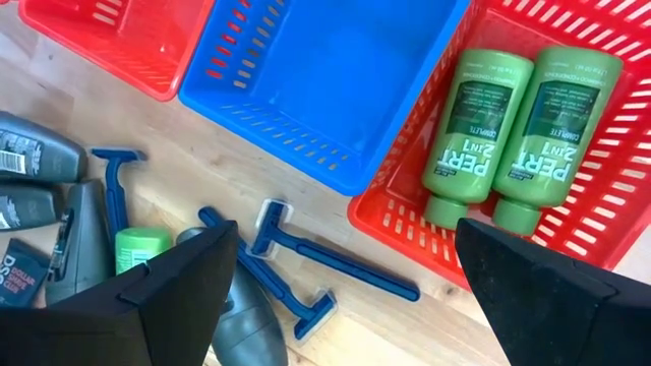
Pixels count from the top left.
Q1. Teleop check — nudging the hand 200mm forward, would it still be short of the blue tray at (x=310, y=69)?
A1. no

Q2. How far ahead along the tool axis is the green bottle at (x=493, y=71) from the TCP? A rough figure will do.
A2. 82mm

Q3. Is the tool tip left of the green bottle at (x=493, y=71)?
A3. yes

Q4. Calculate the end-effector-frame translation, excluding approach, that aligns the gripper with the blue tray. A rough figure will do.
A4. left: 20mm / up: 48mm

